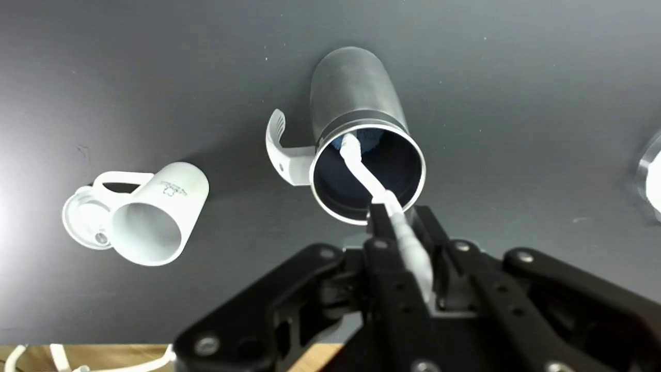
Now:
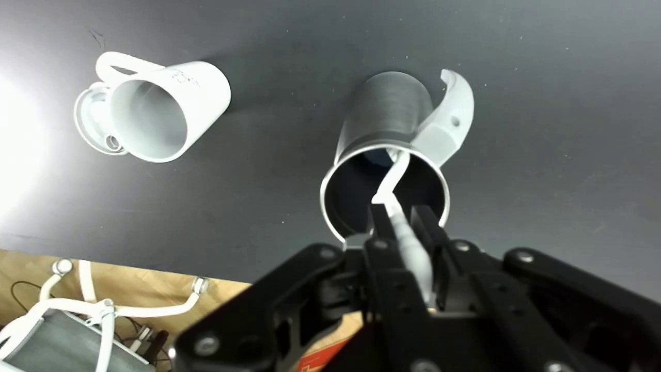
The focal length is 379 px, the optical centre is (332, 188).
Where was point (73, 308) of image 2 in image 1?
out of view
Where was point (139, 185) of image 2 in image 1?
[126, 270]
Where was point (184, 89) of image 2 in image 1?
[173, 201]
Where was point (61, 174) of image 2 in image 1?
[48, 269]
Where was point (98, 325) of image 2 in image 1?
out of view
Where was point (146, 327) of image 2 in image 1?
out of view
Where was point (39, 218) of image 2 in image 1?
[25, 311]
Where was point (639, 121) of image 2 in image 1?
[544, 177]
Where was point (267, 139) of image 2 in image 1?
[244, 219]
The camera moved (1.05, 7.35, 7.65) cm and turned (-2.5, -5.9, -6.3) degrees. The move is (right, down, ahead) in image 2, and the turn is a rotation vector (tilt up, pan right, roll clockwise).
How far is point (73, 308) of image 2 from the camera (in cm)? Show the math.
Same point in image 1: out of view, so can't triangulate
Estimated depth ≈ 124.9 cm
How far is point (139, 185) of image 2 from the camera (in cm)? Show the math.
Same point in image 1: (126, 270)
Lens distortion: small
Corrected for the turn = (126, 270) rotated by (2.5, 5.9, 6.3) degrees = (169, 230)
Parallax in y = 230 - 185 = 45 px
Pixels from centre = 230 - 188 = 42 px
Depth = (focal length * move down - pixels from centre * move ahead) / parallax = (379 * 7.35 - 42 * 7.65) / 45 = (2785.65 - 321.3) / 45 = 2464.35 / 45 = 54.8 cm
